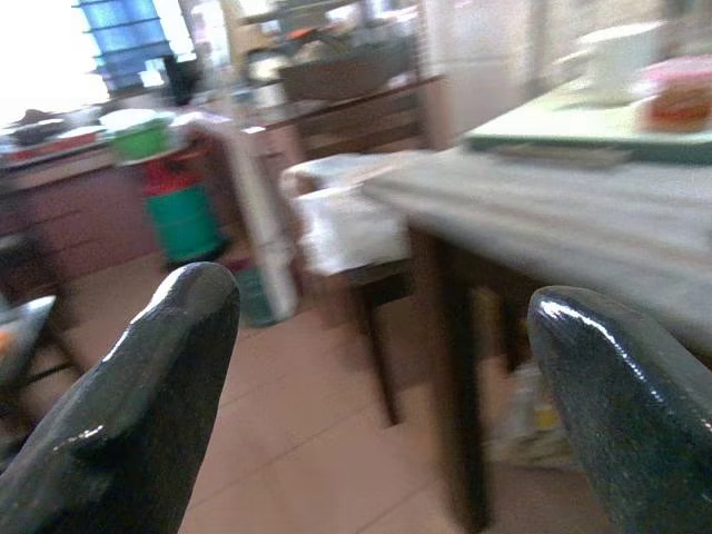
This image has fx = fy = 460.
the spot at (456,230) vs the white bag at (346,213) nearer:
the spot at (456,230)
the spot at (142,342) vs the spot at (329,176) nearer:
the spot at (142,342)
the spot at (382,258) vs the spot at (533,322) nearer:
the spot at (533,322)
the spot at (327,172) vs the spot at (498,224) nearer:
the spot at (498,224)
